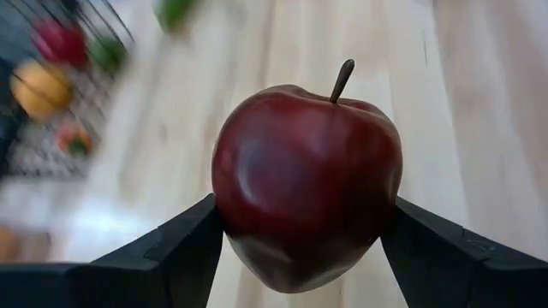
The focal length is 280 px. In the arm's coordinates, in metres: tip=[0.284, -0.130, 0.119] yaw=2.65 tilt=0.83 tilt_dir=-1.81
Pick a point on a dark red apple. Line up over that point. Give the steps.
Dark red apple: pixel (307, 183)
Going straight down, the gripper lands at: (302, 204)
Offset right in the image ≈ 0.009 m
Offset up in the image ≈ -0.003 m
Image right, in the arm's axes = (cos(yaw), sin(yaw)) = (cos(2.65), sin(2.65)) = (-0.882, 0.472)
Image up, in the arm's axes = (-sin(yaw), cos(yaw)) = (-0.472, -0.882)
Move = offset right × image right + offset up × image up = 0.009 × (-0.882, 0.472) + (-0.003) × (-0.472, -0.882) = (-0.007, 0.007) m
Target = tip + move = (0.284, -0.130) + (-0.007, 0.007) = (0.277, -0.123) m
Length of the move = √((-0.007)² + 0.007²) = 0.010 m
Lined up to begin with (within 0.02 m)? 0.010 < 0.02, so yes
